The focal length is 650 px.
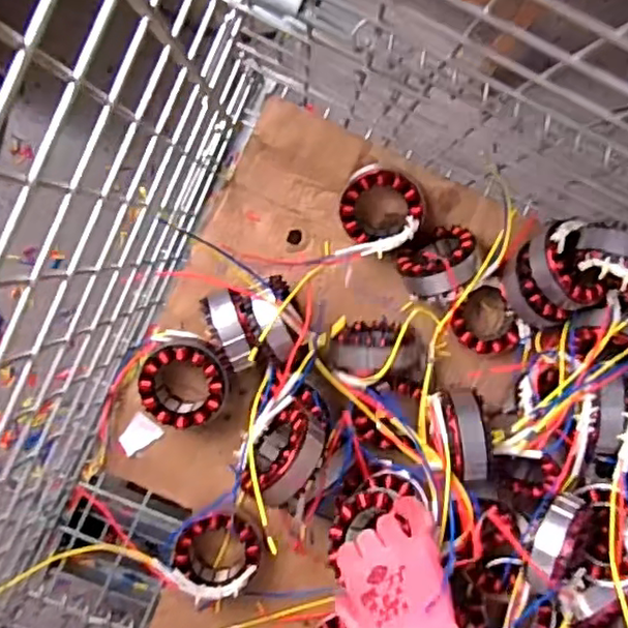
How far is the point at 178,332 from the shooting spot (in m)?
0.70

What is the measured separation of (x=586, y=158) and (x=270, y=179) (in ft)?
1.13

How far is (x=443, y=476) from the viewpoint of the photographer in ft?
1.92

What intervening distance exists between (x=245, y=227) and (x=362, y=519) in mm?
309

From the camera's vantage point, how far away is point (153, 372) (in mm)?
673

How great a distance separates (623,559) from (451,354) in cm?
25.1

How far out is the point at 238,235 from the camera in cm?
69.2

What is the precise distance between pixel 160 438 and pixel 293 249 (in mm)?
238

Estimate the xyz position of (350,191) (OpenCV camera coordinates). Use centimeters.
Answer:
(4.1, -12.8, 64.5)

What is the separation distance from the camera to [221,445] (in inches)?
28.96

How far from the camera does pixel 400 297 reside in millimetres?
699

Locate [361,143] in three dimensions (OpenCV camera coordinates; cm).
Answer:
(5.4, -18.3, 66.1)

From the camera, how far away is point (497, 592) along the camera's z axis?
0.67 meters

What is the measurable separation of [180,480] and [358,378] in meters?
0.23

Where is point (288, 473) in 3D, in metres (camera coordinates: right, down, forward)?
(-0.016, 0.131, 0.591)

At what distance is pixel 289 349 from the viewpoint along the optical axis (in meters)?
0.63

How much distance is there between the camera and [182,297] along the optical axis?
2.309 ft
